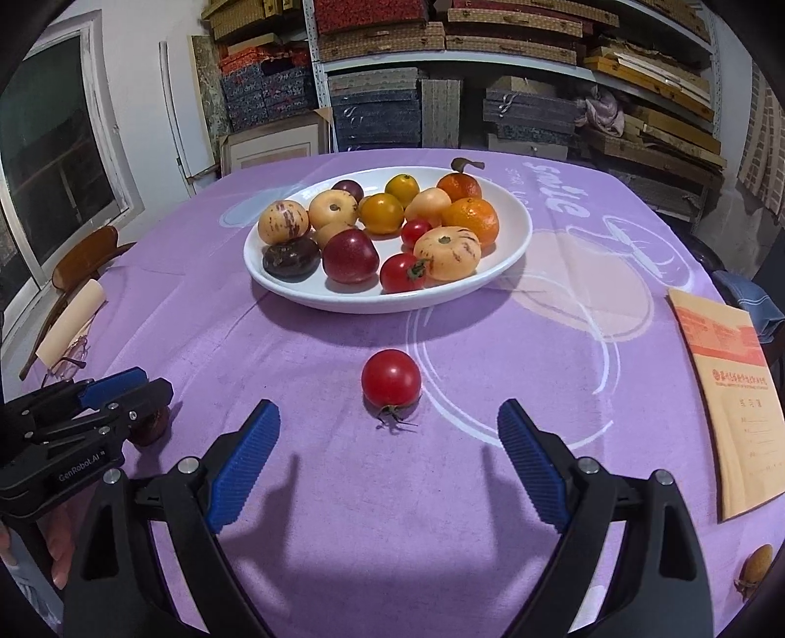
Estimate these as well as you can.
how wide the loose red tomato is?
31 mm
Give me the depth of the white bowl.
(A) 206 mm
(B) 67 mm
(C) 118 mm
(A)
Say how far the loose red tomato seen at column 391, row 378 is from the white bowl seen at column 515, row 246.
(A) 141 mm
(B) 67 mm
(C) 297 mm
(A)
